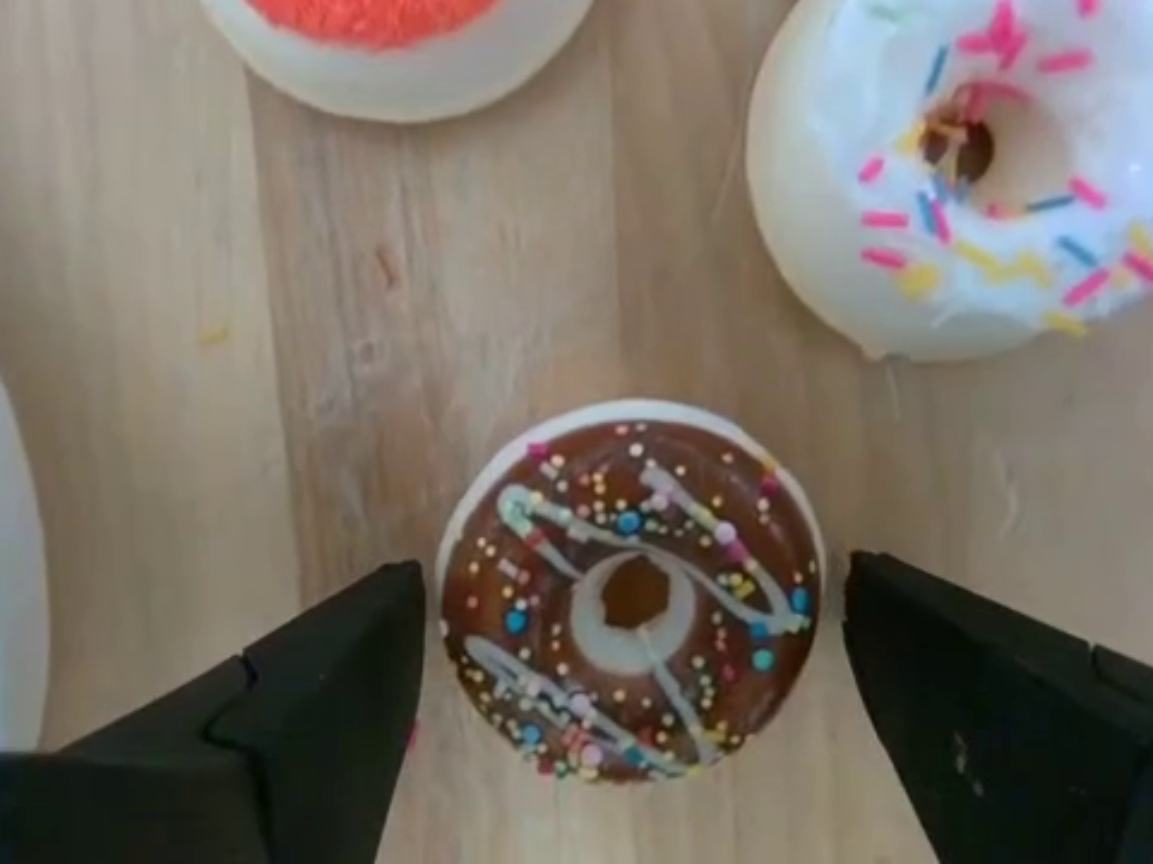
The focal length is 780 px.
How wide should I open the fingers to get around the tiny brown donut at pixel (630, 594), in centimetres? I'd say 4.4 centimetres.
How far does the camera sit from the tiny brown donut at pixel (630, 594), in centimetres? Roughly 9.4 centimetres from the viewpoint.
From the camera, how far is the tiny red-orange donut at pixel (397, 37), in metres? Looks like 0.077 metres.
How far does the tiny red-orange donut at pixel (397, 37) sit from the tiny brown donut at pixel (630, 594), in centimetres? The distance is about 6.6 centimetres.
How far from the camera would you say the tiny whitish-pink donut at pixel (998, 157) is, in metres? The tiny whitish-pink donut at pixel (998, 157) sits about 0.087 metres away.
